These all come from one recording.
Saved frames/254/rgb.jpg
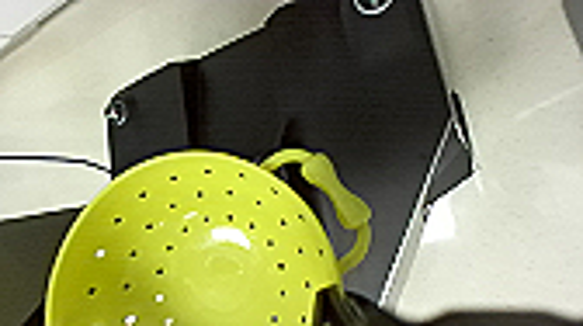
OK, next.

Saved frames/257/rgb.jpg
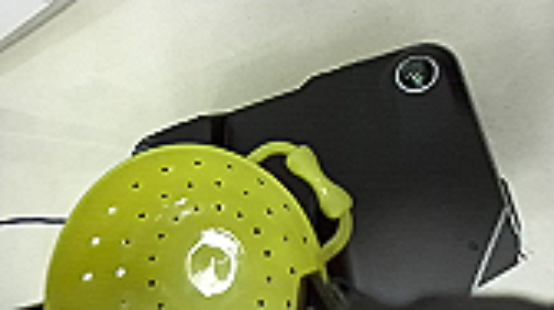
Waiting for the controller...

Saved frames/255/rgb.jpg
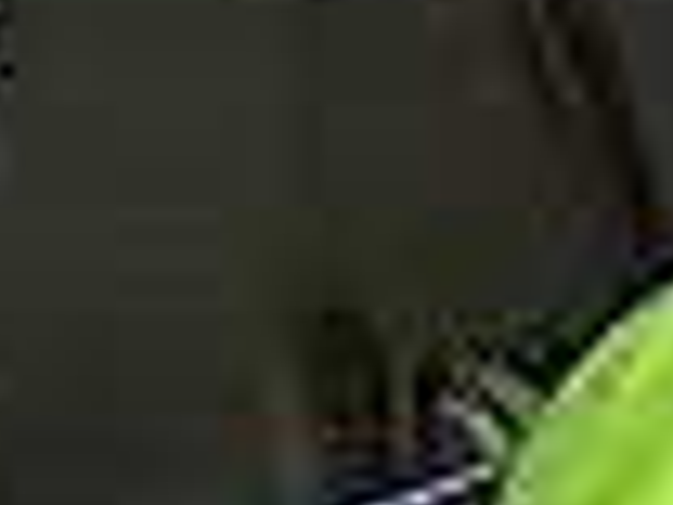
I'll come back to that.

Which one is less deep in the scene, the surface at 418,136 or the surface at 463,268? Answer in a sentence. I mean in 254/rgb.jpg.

Out of the surface at 418,136 and the surface at 463,268, closest to the camera is the surface at 418,136.

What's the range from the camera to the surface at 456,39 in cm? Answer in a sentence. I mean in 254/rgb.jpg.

Along the camera's viewing axis, the surface at 456,39 is 63.2 cm out.

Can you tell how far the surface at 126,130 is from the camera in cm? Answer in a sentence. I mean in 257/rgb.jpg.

The camera is separated from the surface at 126,130 by 109.1 cm.

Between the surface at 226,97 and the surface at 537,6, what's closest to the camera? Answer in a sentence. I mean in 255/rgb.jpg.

The surface at 226,97 and the surface at 537,6 differ in depth, and the closer of them is the surface at 226,97.

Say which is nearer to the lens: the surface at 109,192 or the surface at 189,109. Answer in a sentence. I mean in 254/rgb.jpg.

Comparing the surface at 109,192 and the surface at 189,109, the smaller distance from the camera belongs to the surface at 109,192.

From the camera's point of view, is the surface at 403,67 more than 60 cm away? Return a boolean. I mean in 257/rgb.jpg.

false

